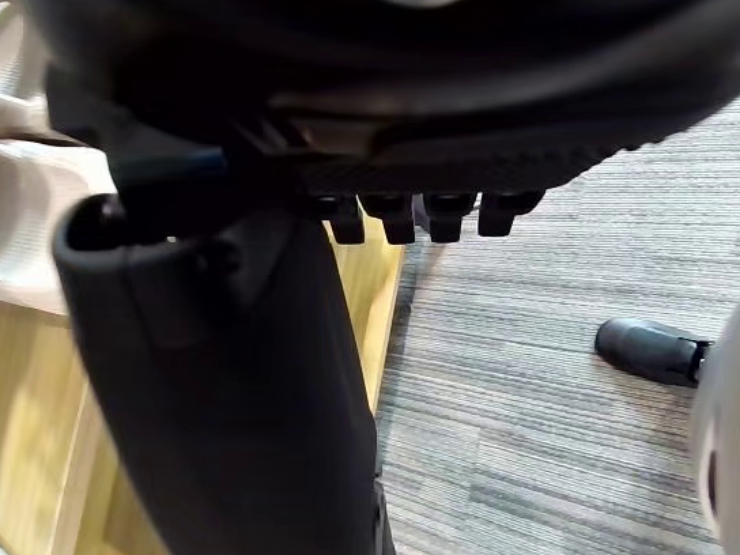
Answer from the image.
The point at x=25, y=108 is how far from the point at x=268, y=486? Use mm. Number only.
287
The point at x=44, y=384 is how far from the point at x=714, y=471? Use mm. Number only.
375
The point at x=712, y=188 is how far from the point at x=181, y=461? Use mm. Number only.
641
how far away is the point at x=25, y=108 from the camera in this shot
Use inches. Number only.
9.5
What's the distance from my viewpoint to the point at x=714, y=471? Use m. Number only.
0.180
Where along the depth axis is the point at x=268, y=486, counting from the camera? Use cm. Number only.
4.9
